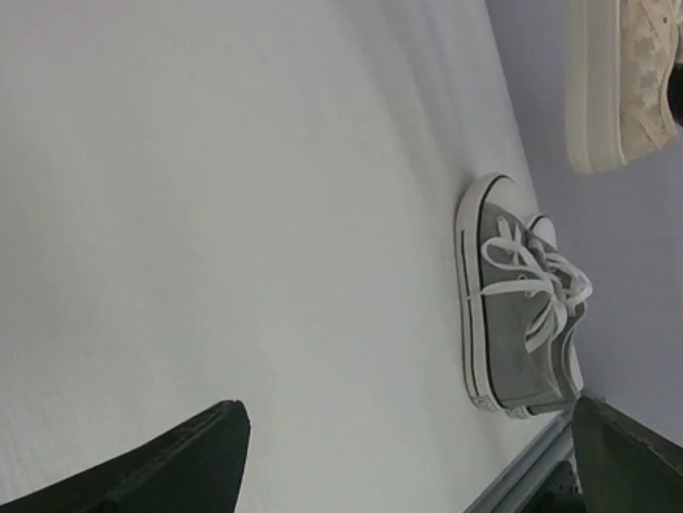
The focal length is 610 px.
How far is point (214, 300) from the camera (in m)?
0.346
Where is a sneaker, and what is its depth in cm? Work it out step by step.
Position in the image: (628, 10)
Edges: (567, 67), (672, 69)
Span in pixels = √((672 − 567)² + (69 − 67)²) = 105 px
True span ≈ 8.2 cm
Distance = focal length × true span ÷ span in pixels = 610 × 8.2 ÷ 105 = 47.6 cm
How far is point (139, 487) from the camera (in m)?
0.093
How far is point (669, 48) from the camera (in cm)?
47.4
